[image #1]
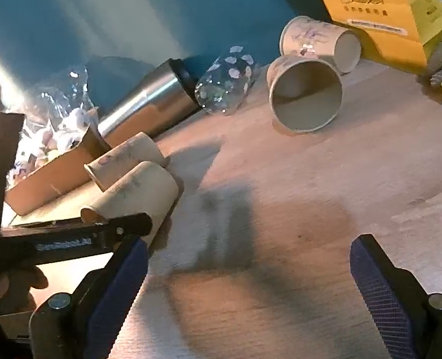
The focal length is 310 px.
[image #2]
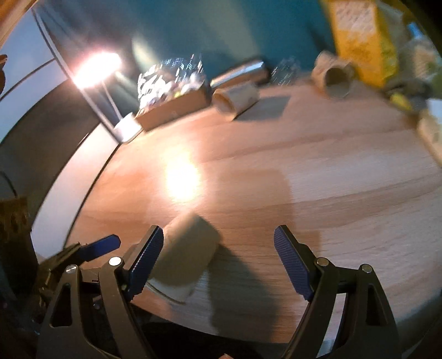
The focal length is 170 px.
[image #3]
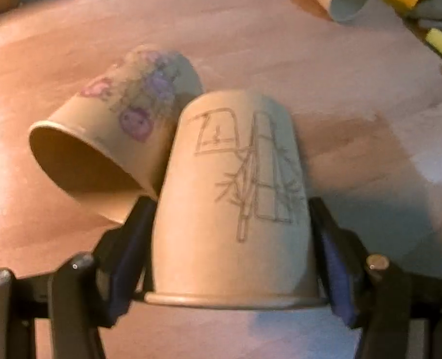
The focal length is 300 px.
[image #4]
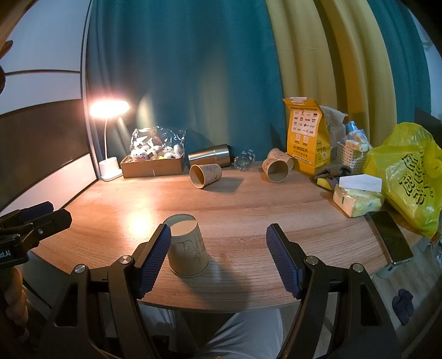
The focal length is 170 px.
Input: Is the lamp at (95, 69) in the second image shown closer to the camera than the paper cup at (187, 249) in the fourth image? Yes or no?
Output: No.
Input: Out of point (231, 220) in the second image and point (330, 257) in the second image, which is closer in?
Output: Point (330, 257) in the second image.
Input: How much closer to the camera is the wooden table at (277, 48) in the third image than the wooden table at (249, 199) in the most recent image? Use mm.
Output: 198 millimeters.
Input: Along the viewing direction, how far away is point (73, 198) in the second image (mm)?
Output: About 400 millimeters.
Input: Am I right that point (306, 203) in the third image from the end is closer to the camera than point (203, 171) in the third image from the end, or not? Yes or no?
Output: Yes.
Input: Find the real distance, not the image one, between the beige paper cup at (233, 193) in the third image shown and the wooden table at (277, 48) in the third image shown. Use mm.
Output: About 190 millimeters.
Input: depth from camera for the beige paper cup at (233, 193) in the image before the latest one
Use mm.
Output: About 94 millimeters.
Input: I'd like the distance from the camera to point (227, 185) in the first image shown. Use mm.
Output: About 302 millimeters.
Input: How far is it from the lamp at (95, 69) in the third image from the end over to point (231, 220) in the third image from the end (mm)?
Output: About 588 millimeters.
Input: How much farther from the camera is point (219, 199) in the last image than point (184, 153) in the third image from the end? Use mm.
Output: 117 millimeters.
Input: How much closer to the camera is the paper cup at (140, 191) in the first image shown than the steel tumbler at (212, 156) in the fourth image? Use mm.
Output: 336 millimeters.
